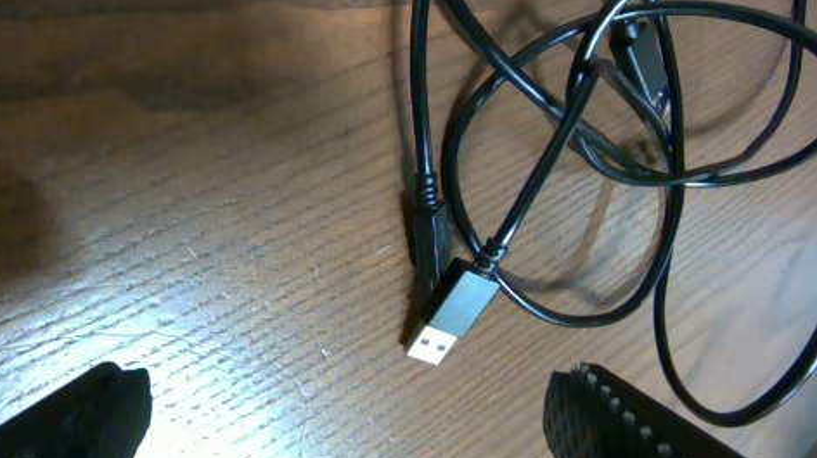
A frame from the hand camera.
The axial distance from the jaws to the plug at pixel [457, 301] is 6.5 centimetres.
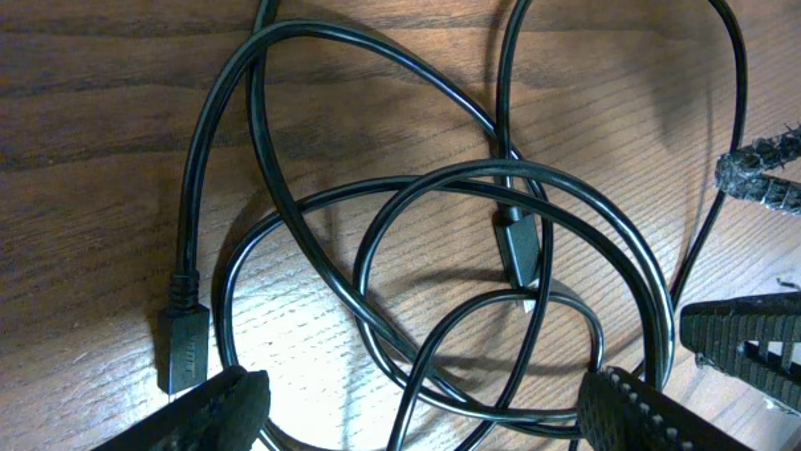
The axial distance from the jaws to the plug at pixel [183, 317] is 1.7 centimetres.
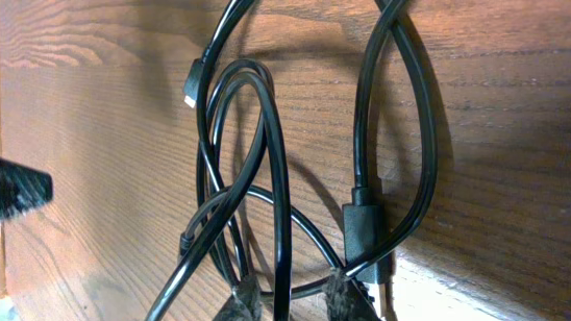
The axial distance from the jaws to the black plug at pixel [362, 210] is 2.8 centimetres.
